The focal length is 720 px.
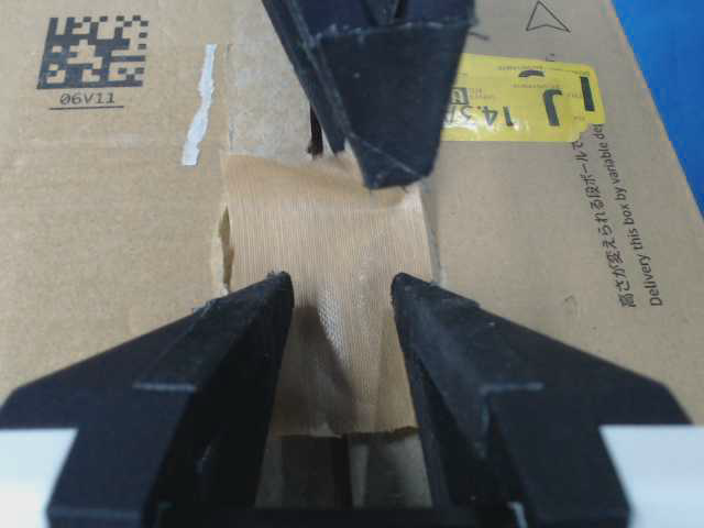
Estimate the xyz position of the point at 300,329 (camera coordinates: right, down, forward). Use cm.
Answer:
(-1.1, 1.3, 17.1)

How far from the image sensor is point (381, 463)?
6.15 inches

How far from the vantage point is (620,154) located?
203 millimetres

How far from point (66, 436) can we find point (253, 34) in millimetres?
164

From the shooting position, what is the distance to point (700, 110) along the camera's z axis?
0.361 meters

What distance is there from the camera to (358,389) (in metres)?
0.160

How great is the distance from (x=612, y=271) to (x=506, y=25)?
0.294 ft

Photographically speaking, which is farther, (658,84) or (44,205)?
(658,84)

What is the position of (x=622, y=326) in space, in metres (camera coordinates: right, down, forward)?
(0.067, 0.013, 0.175)

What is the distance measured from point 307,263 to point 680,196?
10.6 centimetres

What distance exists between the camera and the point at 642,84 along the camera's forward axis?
217mm

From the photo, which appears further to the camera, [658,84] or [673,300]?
[658,84]

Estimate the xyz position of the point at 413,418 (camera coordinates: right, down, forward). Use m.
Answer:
(0.015, 0.033, 0.162)

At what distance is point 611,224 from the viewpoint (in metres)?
0.190

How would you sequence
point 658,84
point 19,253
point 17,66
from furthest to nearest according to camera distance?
1. point 658,84
2. point 17,66
3. point 19,253

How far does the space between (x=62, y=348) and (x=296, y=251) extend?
59mm

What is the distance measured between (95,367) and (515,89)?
0.160m

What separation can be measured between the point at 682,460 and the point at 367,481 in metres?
0.089

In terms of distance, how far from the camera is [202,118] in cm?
19.9

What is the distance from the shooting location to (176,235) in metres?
0.181

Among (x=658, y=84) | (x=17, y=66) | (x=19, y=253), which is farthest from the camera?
(x=658, y=84)

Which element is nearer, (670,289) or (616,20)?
(670,289)

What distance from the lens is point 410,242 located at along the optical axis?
180 millimetres
